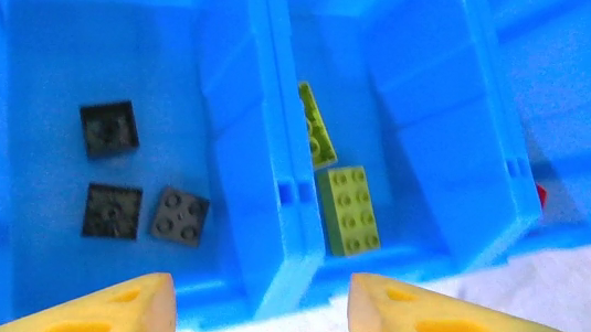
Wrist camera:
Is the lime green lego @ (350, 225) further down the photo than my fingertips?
No.

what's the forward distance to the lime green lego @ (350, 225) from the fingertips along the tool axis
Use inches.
About 7.3 inches along the axis.

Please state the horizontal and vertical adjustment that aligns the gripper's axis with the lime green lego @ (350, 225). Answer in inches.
Move the gripper 2.7 inches right and 5.0 inches down.

